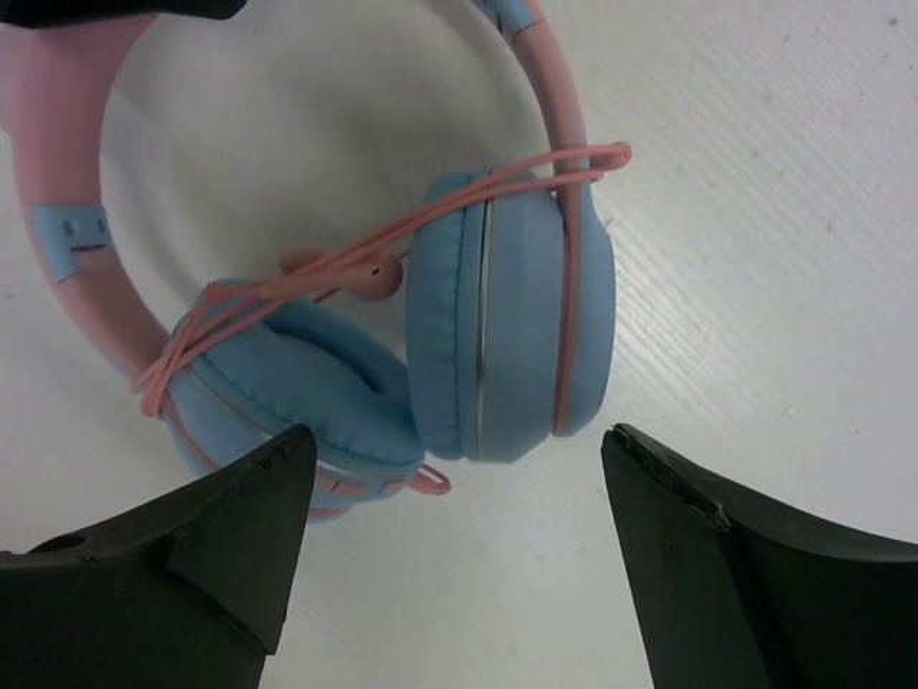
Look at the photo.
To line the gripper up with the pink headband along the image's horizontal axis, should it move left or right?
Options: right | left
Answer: left
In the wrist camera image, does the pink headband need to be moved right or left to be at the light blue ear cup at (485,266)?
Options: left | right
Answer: right
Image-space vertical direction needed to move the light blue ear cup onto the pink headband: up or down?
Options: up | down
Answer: up
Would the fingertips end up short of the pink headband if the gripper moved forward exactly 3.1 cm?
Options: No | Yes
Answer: Yes
